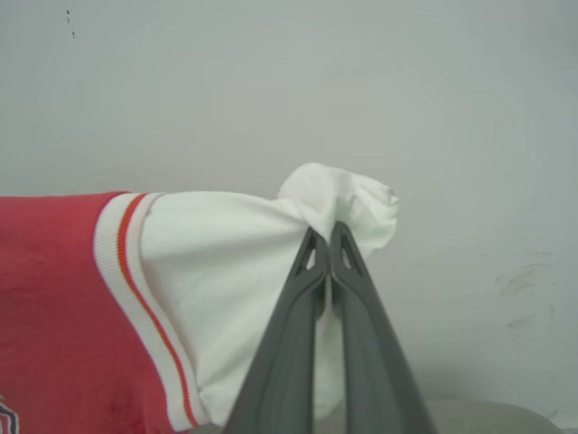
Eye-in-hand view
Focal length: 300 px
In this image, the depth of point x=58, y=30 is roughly 40 cm.
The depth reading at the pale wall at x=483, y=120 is 38 cm.
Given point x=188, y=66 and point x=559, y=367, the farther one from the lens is point x=559, y=367.
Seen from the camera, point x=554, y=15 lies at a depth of 32 cm.
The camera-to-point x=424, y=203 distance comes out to 43 cm.
